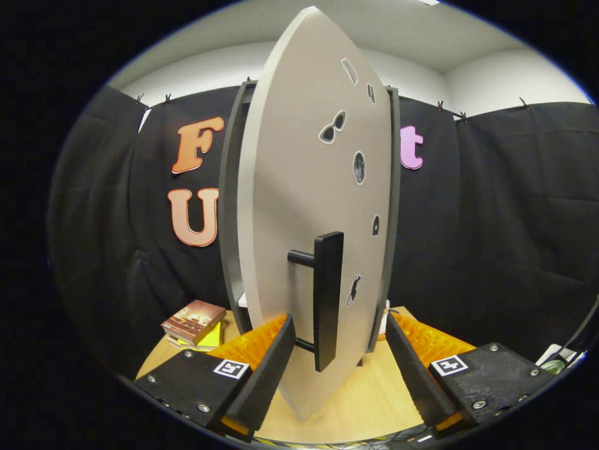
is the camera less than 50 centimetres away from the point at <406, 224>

Nope

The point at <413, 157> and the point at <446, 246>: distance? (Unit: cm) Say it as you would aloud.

Sixty centimetres

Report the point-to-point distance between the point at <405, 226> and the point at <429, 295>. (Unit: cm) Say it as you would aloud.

Fifty-two centimetres

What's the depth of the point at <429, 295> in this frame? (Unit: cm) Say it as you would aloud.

Ninety-five centimetres

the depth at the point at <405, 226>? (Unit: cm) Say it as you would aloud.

Ninety-three centimetres

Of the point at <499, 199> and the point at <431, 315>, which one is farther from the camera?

The point at <431, 315>

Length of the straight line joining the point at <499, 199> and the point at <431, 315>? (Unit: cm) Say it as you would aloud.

Ninety centimetres

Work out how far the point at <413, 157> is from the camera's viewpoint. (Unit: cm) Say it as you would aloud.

Eighty-eight centimetres

